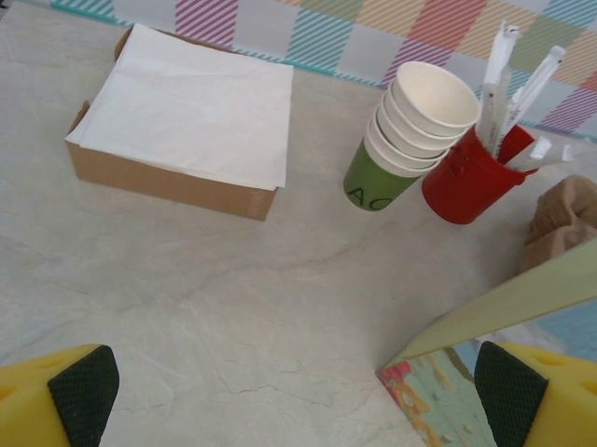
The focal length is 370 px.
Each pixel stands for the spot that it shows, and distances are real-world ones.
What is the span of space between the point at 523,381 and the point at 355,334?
31.7 centimetres

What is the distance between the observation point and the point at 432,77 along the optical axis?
36.7 centimetres

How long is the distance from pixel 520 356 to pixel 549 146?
0.321m

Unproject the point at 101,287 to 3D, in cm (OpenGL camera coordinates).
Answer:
(-17.7, -5.8, -33.6)

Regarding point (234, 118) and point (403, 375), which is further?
point (234, 118)

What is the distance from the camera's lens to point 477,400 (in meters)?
0.257

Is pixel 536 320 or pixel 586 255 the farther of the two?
pixel 586 255

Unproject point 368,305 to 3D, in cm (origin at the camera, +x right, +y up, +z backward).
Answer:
(8.3, -8.9, -40.2)

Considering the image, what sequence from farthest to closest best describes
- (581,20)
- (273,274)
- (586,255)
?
(581,20) → (273,274) → (586,255)

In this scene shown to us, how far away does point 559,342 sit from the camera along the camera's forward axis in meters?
0.191

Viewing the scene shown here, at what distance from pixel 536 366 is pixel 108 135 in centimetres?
37.5

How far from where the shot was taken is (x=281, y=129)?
1.368 ft

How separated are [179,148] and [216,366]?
212mm

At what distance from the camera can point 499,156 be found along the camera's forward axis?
19.03 inches

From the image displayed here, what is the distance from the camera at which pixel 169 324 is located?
0.336 meters

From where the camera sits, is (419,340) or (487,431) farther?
(419,340)

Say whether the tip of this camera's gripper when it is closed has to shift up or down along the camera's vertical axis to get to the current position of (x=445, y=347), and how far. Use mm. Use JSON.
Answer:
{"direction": "down", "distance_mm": 56}

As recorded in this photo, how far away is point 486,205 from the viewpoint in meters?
0.470

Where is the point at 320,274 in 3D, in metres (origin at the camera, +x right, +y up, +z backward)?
(0.030, -0.055, -0.405)

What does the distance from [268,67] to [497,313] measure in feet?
1.245

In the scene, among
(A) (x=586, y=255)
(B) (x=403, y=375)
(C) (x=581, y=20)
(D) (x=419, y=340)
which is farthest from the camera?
(C) (x=581, y=20)

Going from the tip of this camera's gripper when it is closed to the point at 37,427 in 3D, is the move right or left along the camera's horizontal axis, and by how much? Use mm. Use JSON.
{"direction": "left", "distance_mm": 47}

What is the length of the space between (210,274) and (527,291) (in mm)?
275

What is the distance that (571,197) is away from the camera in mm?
463

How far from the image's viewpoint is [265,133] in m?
0.408

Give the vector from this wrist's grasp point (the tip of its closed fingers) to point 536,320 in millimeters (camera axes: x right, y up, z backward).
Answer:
(134, -18, -107)

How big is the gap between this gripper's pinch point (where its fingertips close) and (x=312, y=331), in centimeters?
28.7
